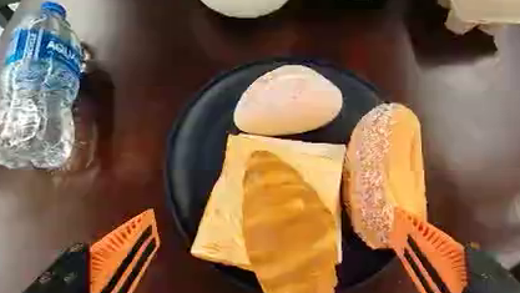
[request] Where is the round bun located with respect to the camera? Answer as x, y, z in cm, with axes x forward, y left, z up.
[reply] 28.4, -1.2, 4.3
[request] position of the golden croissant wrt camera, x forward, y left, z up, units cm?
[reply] 19.7, -1.0, -6.7
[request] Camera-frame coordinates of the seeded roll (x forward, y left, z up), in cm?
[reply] 24.6, -9.2, -2.4
